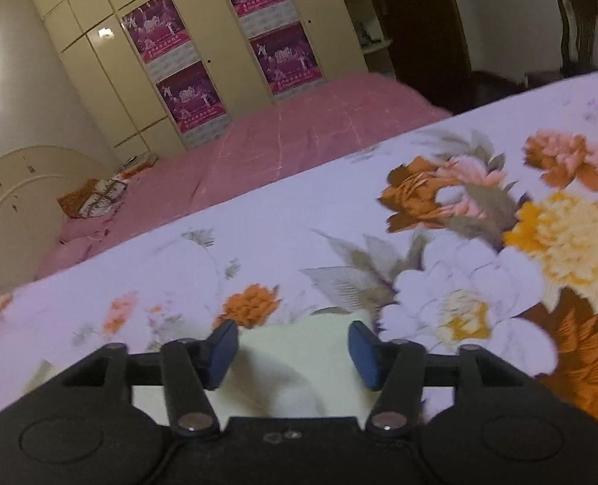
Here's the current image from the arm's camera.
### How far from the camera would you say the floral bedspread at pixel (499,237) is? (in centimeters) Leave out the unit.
21.5

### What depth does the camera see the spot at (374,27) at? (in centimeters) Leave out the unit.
229.8

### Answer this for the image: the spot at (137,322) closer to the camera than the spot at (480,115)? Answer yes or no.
yes

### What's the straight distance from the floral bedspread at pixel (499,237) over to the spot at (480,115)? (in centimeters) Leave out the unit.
22.8

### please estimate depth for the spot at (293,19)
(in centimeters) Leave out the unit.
190.2

